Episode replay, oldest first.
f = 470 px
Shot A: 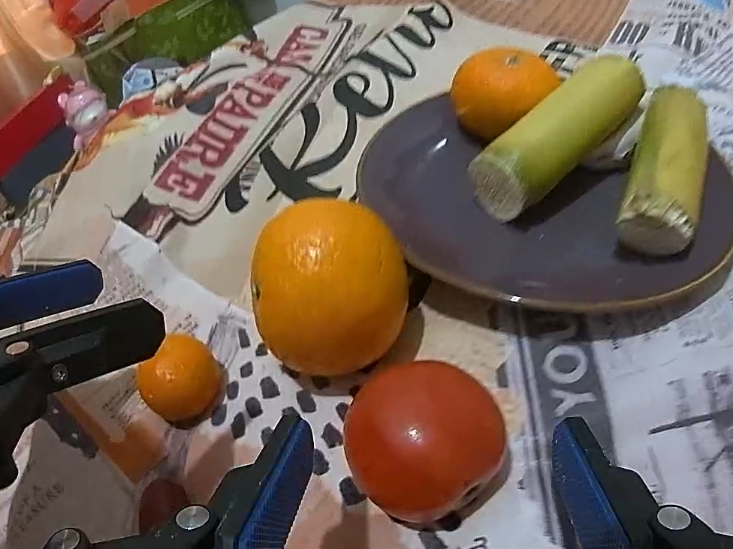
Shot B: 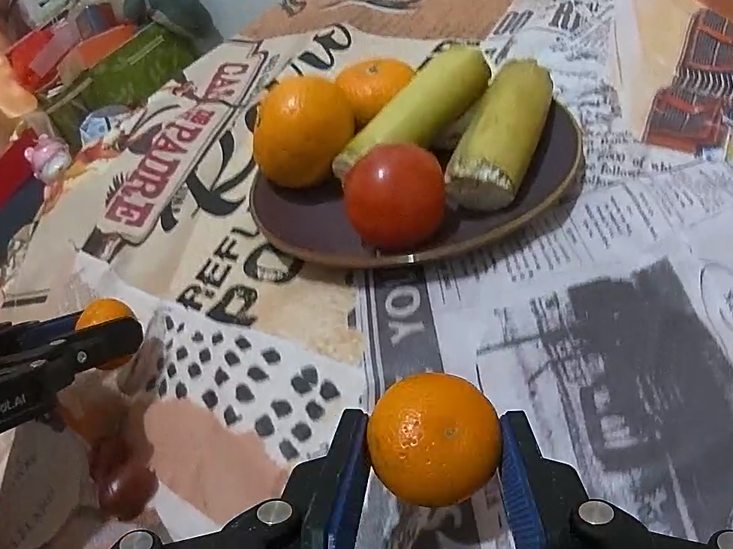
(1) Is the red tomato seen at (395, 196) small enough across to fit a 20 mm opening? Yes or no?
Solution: no
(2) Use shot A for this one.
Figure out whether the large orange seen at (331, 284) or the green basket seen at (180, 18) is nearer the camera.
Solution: The closer one is the large orange.
